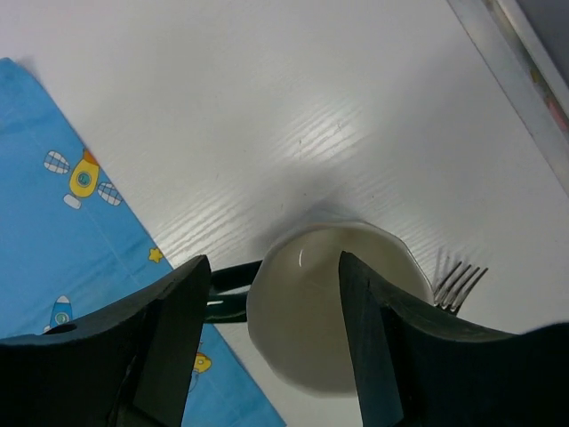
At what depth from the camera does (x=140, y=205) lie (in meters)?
0.273

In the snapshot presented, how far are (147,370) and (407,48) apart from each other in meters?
0.261

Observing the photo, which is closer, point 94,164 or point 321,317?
point 321,317

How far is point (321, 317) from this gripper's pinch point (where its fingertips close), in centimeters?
3.9

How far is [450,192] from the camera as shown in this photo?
26.2cm

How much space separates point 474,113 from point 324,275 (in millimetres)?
182

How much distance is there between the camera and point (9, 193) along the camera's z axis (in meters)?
0.276

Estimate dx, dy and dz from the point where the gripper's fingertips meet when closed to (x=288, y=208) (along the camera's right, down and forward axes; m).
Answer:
(0.007, -0.025, 0.119)

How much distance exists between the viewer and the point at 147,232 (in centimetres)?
27.6

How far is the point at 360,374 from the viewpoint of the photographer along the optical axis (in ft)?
0.351

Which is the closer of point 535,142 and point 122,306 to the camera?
point 122,306

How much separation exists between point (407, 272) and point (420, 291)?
0.034 ft

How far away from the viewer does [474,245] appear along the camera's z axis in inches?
10.43

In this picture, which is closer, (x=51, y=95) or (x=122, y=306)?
(x=122, y=306)

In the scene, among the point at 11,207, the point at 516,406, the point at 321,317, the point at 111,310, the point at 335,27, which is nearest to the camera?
the point at 516,406

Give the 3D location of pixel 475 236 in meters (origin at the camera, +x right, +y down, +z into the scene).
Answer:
(0.143, 0.015, 0.264)

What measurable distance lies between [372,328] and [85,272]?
0.866ft

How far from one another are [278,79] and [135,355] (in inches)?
8.88

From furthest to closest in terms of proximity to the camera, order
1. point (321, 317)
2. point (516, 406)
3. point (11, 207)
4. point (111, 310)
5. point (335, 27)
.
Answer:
point (11, 207) > point (335, 27) > point (321, 317) > point (111, 310) > point (516, 406)

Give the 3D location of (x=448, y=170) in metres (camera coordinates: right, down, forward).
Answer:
(0.121, -0.034, 0.260)

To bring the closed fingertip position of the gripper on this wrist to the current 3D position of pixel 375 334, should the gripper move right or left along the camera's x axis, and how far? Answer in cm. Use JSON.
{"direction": "right", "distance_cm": 2.8}

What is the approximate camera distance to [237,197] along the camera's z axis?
0.269 metres

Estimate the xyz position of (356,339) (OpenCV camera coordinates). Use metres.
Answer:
(0.023, 0.039, 0.112)

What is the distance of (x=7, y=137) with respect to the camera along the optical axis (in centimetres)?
27.1

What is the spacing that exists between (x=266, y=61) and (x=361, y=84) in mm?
72

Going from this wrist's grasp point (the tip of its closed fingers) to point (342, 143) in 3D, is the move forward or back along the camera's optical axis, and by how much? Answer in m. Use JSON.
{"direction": "forward", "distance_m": 0.112}

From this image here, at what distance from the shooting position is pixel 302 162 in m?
0.264
